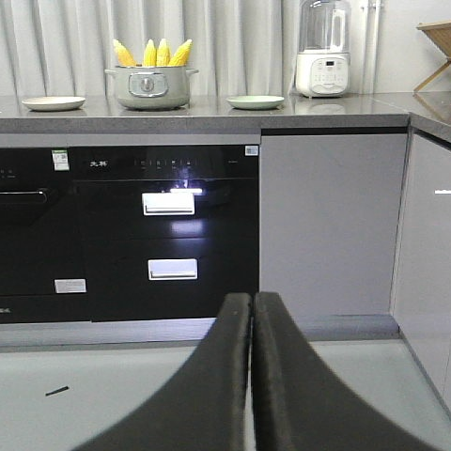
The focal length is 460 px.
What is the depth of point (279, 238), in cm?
155.6
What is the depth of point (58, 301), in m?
1.598
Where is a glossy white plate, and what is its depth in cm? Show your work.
Position in the image: (263, 103)
Endpoints: (228, 102), (281, 102)
Apparent span = 281 - 228 = 53 px
Actual span: about 17.2 cm
Distance from the camera = focal length * actual span / apparent span = 460 * 17.2 / 53 = 149.3 cm
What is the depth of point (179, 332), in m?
1.677
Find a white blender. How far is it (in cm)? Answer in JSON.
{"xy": [323, 55], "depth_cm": 175.9}
